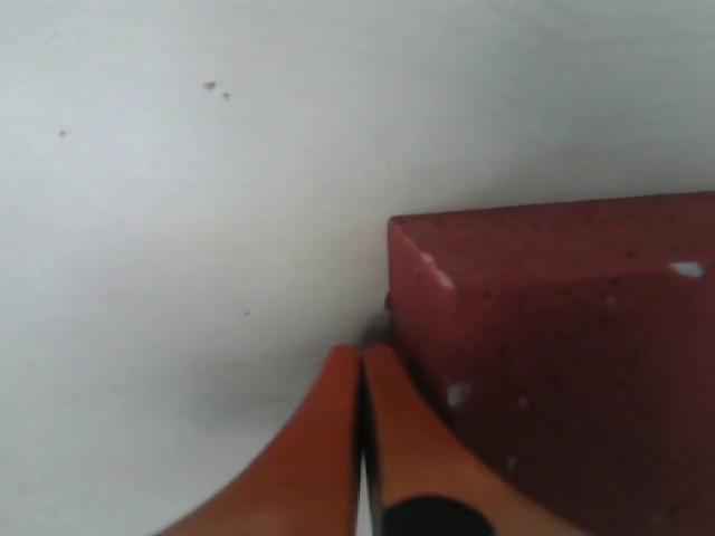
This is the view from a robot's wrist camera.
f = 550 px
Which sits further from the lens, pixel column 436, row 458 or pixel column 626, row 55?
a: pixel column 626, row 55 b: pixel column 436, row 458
a: pixel column 626, row 55
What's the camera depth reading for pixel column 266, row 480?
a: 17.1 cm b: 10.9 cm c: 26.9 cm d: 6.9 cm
d: 6.9 cm
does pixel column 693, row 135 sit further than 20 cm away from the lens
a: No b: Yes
a: No
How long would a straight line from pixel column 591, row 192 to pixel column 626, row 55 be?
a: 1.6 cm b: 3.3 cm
b: 3.3 cm
